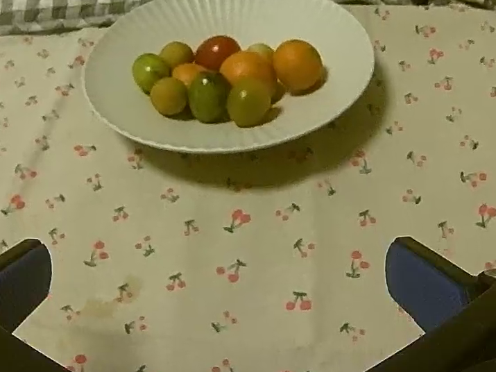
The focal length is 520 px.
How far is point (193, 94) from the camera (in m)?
0.351
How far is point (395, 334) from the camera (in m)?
0.240
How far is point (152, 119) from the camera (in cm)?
35.7
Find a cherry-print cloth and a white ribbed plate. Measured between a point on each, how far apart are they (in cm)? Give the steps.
Cherry-print cloth: pixel (426, 159), depth ≈ 32.5 cm
White ribbed plate: pixel (330, 27), depth ≈ 40.2 cm
Offset across the image ≈ 11.2 cm
Depth offset = 40.2 - 32.5 = 7.7 cm
Total distance = √(offset across the image² + depth offset²) = √(11.2² + 7.7²) = 13.6 cm
